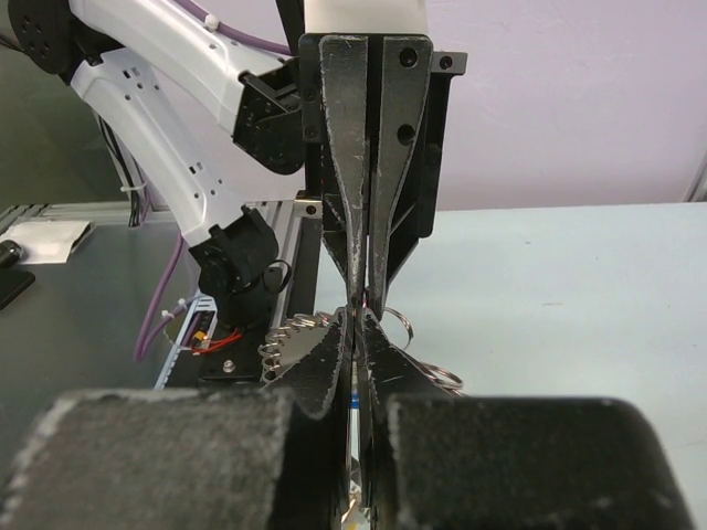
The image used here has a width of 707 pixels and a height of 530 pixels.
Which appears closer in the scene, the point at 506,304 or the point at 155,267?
the point at 506,304

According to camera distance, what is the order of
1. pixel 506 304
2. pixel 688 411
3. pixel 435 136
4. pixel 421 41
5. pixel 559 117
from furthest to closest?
pixel 559 117
pixel 506 304
pixel 688 411
pixel 435 136
pixel 421 41

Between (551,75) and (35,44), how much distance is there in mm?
661

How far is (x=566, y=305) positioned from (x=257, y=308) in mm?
393

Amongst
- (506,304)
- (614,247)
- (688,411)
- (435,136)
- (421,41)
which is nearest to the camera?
(421,41)

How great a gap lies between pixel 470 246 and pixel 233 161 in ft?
1.41

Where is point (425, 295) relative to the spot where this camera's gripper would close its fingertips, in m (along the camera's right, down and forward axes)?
(0.092, 0.021, 0.437)

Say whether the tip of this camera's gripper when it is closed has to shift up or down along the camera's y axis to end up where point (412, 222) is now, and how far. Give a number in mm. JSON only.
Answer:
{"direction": "up", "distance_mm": 41}

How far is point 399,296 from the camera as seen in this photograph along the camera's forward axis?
58.7cm

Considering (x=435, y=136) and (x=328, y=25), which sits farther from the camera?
(x=435, y=136)

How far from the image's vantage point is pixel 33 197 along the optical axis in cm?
100.6

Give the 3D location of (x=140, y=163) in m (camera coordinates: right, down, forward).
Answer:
(-0.222, -0.106, 0.438)

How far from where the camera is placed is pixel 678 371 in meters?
0.47

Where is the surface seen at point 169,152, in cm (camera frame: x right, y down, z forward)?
(-18.9, -11.4, 43.0)

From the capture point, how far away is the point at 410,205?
0.744ft

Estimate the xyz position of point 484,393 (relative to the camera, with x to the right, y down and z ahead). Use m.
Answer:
(0.135, 0.135, 0.461)

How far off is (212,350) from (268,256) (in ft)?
0.44

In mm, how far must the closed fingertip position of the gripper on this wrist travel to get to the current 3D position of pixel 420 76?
116

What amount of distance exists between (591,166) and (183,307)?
0.71 meters

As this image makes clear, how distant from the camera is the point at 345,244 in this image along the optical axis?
8.98 inches

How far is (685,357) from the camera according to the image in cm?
48.6

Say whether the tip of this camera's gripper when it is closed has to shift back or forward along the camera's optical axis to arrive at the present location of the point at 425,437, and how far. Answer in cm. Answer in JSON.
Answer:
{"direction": "back", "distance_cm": 11.7}

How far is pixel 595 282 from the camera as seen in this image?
591 millimetres

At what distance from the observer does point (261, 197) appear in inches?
31.38

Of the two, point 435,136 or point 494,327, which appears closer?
point 435,136

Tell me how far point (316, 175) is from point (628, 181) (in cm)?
74.4

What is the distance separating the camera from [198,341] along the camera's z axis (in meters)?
0.53
